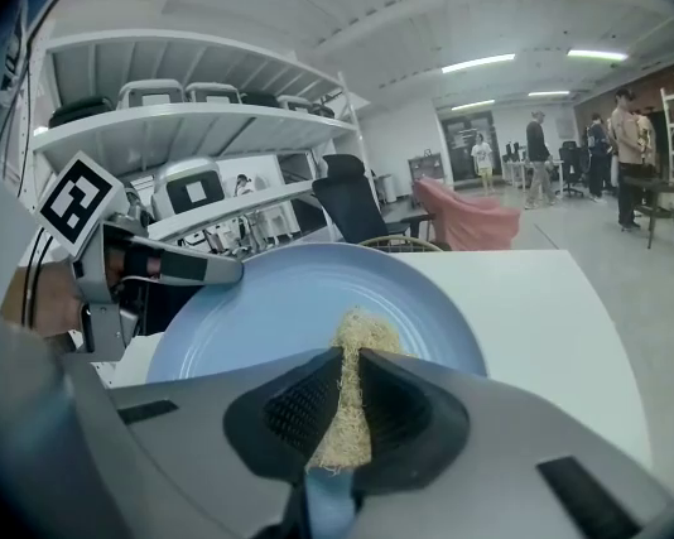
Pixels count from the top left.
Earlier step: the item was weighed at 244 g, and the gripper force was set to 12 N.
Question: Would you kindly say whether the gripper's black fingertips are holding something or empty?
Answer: Holding something

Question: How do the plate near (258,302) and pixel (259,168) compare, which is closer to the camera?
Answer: the plate near (258,302)

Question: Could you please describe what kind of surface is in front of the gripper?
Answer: A white tabletop

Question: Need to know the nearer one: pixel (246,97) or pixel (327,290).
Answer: pixel (327,290)

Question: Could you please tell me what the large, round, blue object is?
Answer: A plate

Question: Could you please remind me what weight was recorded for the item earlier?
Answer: The item's recorded weight was 244 g.

